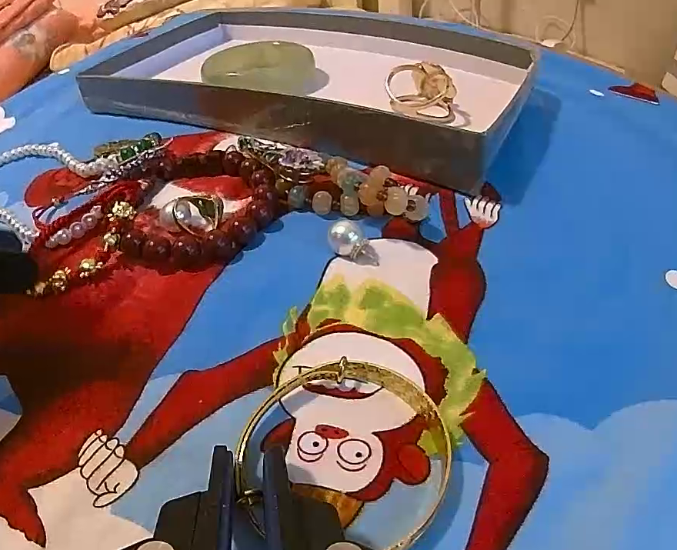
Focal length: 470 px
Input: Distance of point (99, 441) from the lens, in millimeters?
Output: 125 millimeters or so.
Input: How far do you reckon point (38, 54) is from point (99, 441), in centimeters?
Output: Best guess: 125.3 centimeters.
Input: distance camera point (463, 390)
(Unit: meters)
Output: It's about 0.140 meters away.
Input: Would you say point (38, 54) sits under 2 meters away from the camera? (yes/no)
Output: yes
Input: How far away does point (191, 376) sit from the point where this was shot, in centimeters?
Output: It's 14.3 centimeters away.
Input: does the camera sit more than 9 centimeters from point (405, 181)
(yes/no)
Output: yes
